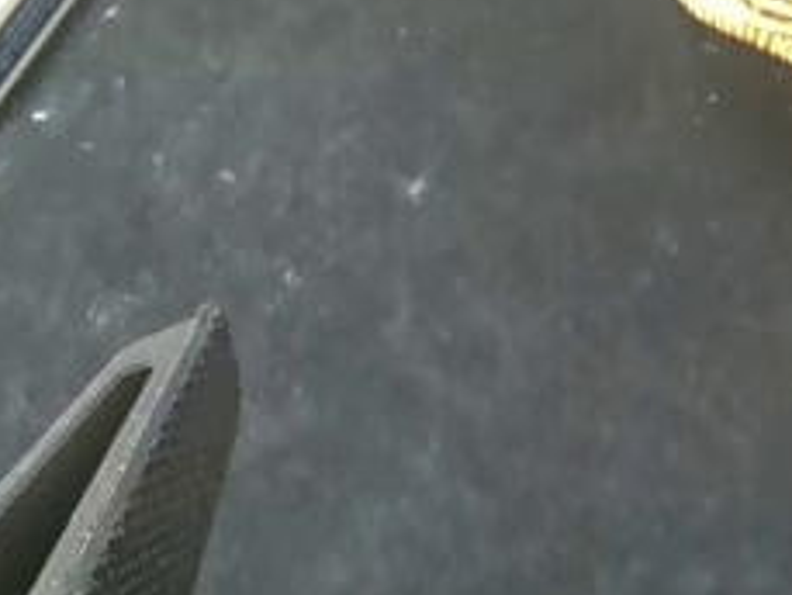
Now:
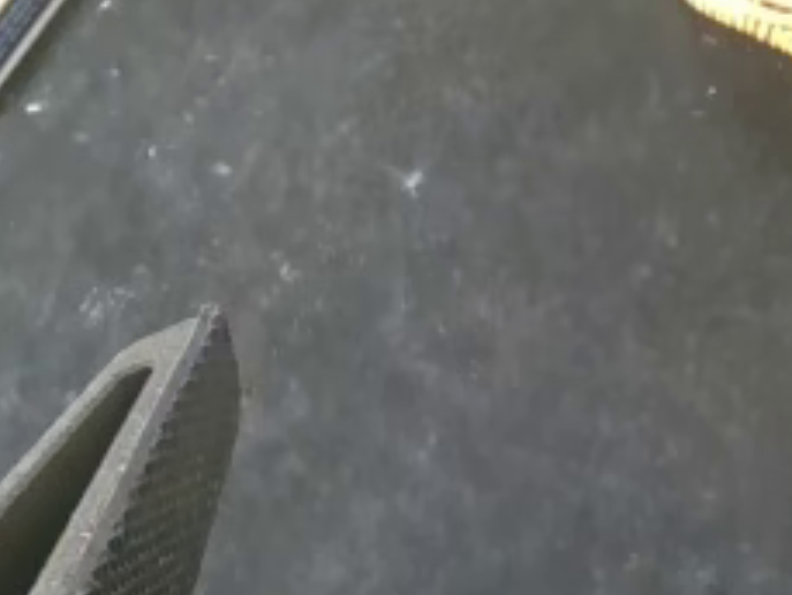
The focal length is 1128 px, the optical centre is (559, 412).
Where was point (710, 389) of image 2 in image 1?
[711, 394]
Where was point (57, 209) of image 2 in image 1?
[63, 216]
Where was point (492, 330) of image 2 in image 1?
[495, 336]
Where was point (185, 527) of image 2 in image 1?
on the gripper
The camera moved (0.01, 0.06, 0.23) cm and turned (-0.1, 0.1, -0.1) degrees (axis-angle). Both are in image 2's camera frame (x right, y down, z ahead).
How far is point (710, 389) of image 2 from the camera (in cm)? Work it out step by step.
Same point in image 1: (711, 394)
Lens distortion: small
Without the rotation = (711, 394) rotated by (0.1, -0.1, 0.1) degrees = (709, 392)
Shift in y = 392 − 389 = 3 px, too small to triangulate
Depth ≈ 23.2 cm
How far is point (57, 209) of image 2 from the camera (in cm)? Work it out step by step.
Same point in image 1: (63, 216)
Lens distortion: small
Without the rotation = (63, 216) rotated by (0.1, -0.1, 0.1) degrees = (61, 213)
Shift in x = 61 − 57 = 4 px, too small to triangulate
Depth ≈ 28.4 cm
